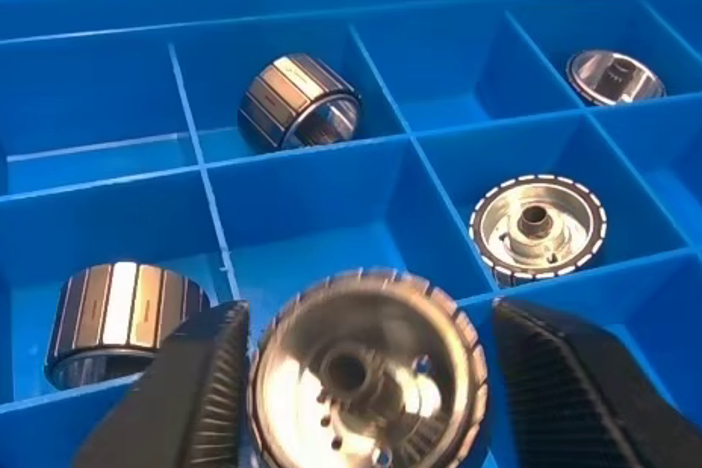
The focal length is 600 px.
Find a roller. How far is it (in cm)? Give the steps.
Pixel: (369, 393)
Edge pixels: (251, 393), (487, 393)
Span in the image = 487 − 251 = 236 px
Actual span ≈ 3.7 cm
Depth = focal length × actual span ÷ span in the image = 600 × 3.7 ÷ 236 = 9.4 cm
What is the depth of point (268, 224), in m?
0.170
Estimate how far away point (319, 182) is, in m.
0.164
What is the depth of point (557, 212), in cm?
16.6
